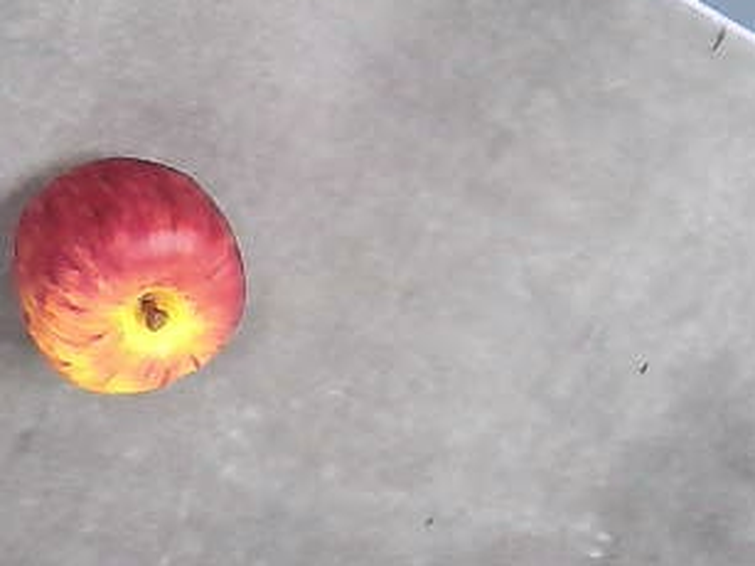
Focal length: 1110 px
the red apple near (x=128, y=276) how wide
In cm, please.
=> 7.1 centimeters
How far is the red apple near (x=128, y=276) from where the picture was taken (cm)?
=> 33.1 centimeters
